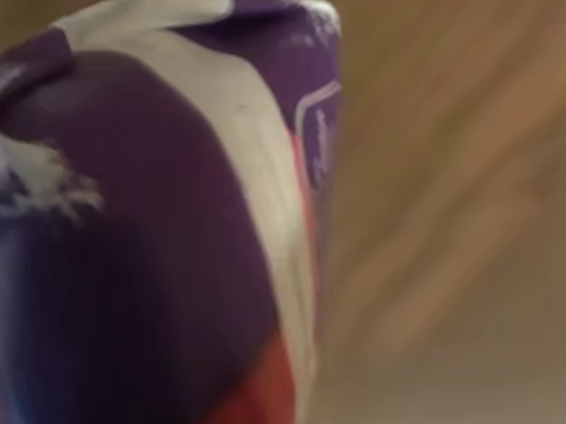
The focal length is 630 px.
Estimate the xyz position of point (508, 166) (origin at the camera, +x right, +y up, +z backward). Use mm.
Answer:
(96, 20, -303)

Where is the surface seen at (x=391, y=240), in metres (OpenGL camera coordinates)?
(0.047, -0.013, -0.300)

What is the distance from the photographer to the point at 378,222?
301mm

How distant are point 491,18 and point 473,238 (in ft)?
0.325

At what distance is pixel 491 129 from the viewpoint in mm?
304

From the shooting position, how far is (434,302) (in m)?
0.298

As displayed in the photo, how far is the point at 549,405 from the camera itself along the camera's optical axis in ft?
0.970

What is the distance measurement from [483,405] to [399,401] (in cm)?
3.4

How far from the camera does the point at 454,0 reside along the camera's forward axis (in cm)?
30.7

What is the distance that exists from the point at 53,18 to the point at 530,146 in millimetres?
233

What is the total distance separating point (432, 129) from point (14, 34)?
21.1cm

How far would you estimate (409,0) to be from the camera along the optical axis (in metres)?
0.307

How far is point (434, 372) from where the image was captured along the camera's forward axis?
296 millimetres

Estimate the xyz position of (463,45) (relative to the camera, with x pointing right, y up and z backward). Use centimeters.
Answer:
(7.9, 7.5, -30.6)

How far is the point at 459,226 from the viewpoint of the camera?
0.987 ft

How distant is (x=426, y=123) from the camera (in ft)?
0.997

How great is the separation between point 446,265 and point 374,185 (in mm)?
46

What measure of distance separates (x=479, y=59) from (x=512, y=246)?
0.084 meters
